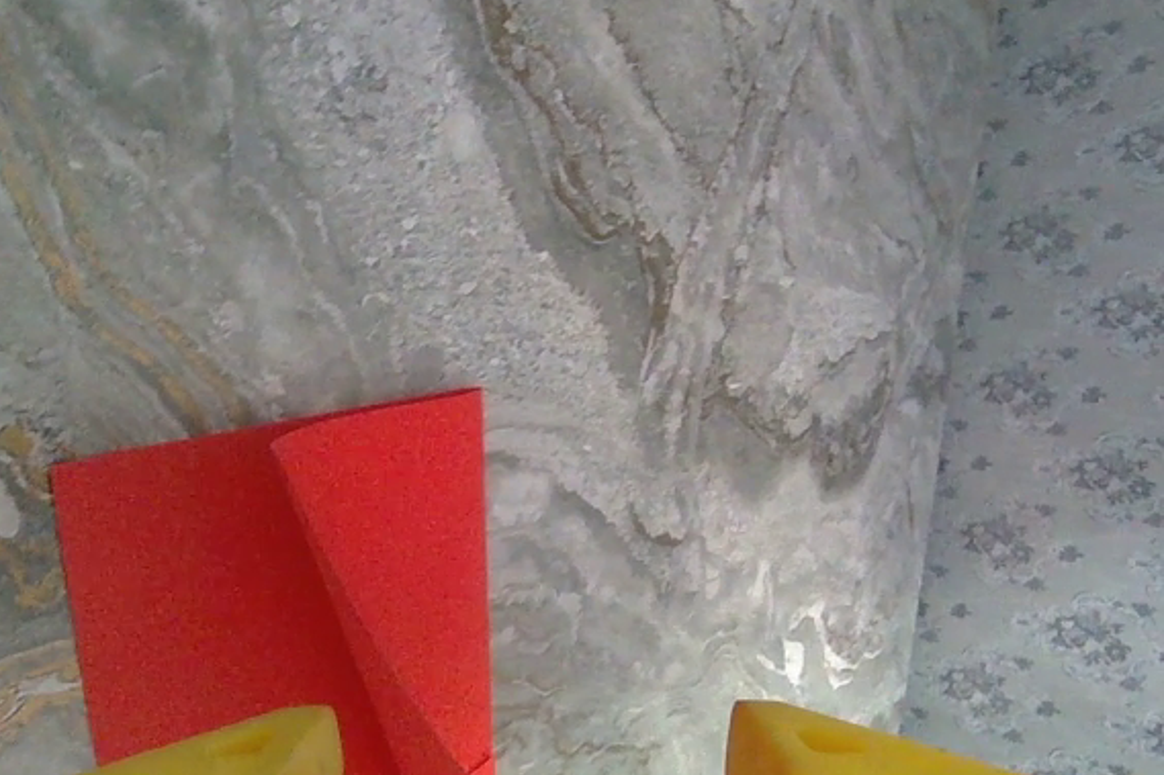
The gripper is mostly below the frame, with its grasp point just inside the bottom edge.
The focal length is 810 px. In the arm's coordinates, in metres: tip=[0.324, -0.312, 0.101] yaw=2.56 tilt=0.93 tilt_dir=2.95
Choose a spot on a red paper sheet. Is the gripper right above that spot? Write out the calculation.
Red paper sheet: at (289, 563)
Spot straight below the gripper: (174, 601)
Gap right in the picture ≈ 0.024 m
Gap up in the picture ≈ 0.002 m
Picture right, in the arm's axes = (cos(yaw), sin(yaw)) = (cos(2.56), sin(2.56)) = (-0.836, 0.549)
Picture up, in the arm's axes = (-sin(yaw), cos(yaw)) = (-0.549, -0.836)
Move = gap right · picture right + gap up · picture up = 0.024 · (-0.836, 0.549) + 0.002 · (-0.549, -0.836) = (-0.021, 0.012) m
New position = tip + move = (0.324, -0.312) + (-0.021, 0.012) = (0.303, -0.300) m
Distance to move = √((-0.021)² + 0.012²) = 0.024 m
Lined up (within 0.02 m)? 0.024 ≥ 0.02, so no
